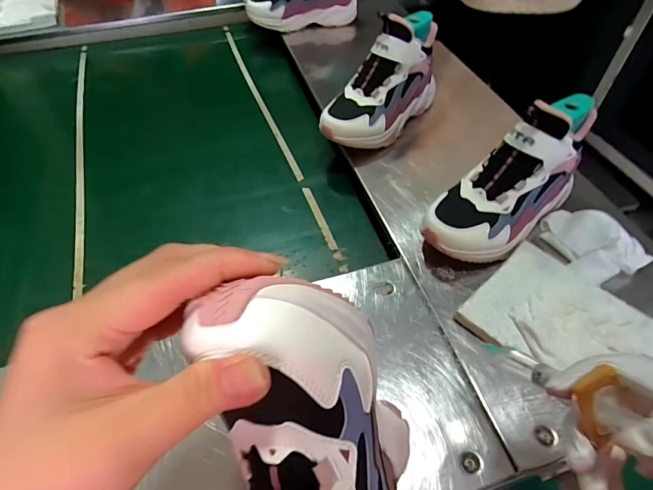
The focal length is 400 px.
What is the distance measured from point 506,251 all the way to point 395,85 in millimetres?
283

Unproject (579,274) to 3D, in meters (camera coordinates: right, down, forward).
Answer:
(0.279, 0.033, 0.438)

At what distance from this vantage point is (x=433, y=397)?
0.368 m

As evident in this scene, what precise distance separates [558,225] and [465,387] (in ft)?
0.761

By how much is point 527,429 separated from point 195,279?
1.098 ft

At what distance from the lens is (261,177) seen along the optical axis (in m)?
0.614

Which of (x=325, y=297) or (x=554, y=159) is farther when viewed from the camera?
(x=554, y=159)

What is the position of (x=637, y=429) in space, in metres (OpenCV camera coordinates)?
(0.157, 0.093, 0.200)

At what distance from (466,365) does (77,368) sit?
343 mm

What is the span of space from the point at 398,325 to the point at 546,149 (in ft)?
0.782

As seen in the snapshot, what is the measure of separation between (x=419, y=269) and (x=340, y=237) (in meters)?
0.123

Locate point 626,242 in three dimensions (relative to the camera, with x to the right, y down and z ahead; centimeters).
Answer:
(33.1, -0.2, 43.7)

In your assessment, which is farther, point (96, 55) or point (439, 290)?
point (96, 55)

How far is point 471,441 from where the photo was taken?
1.133 ft

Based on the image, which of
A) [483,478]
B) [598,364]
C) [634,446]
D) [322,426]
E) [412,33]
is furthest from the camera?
[412,33]

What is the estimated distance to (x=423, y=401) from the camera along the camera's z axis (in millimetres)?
366

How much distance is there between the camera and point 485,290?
0.413 metres

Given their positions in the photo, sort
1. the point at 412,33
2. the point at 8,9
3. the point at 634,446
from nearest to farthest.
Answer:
the point at 634,446, the point at 412,33, the point at 8,9

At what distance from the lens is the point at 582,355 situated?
1.178ft

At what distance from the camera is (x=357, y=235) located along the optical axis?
53.2cm

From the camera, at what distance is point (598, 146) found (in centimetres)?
161.9

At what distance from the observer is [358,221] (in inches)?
21.63

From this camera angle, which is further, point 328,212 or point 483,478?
point 328,212
